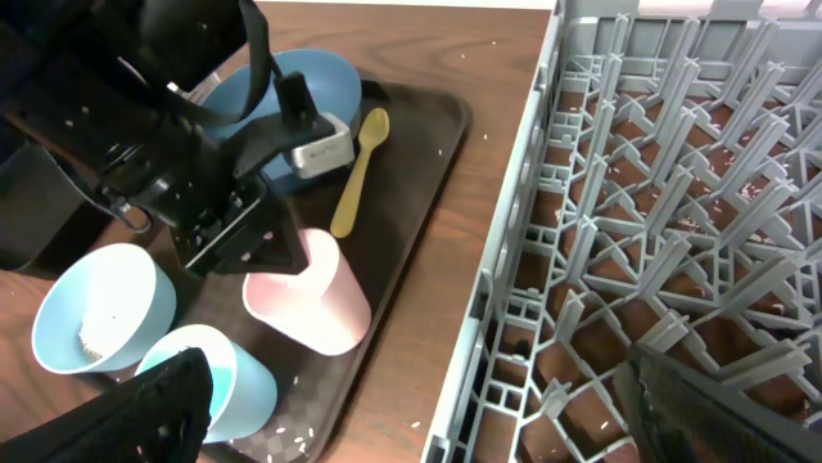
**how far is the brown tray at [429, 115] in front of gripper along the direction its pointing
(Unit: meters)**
0.405 m.

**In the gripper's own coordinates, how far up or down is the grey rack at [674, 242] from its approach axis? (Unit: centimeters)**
Down: 3.9 cm.

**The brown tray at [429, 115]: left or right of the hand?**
Right.

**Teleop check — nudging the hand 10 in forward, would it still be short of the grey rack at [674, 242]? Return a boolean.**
False

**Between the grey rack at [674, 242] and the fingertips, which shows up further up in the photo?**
The grey rack at [674, 242].

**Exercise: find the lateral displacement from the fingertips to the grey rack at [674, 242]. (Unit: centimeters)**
Right: 16.0 cm.

